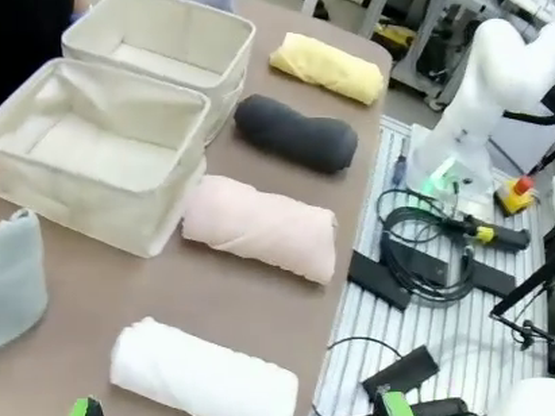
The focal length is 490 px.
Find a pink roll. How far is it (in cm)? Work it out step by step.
Position in the image: (245, 222)
Opposite edges: (190, 202), (335, 250)
Size in the image = sqrt((335 - 190)**2 + (250 - 202)**2) = 153 px
Real size ~ 21.0 cm
Distance = focal length * real size / size in the image = 490 * 21.0 / 153 = 67.3 cm
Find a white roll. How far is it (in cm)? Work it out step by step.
Position in the image: (184, 372)
Opposite edges: (115, 346), (292, 412)
Size in the image = sqrt((292 - 115)**2 + (412 - 346)**2) = 189 px
Real size ~ 21.5 cm
Distance = focal length * real size / size in the image = 490 * 21.5 / 189 = 55.7 cm
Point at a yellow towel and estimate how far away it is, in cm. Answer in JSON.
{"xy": [304, 57], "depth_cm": 89.5}
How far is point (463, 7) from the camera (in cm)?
230.4
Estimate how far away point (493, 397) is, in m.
0.82
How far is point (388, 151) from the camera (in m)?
1.08
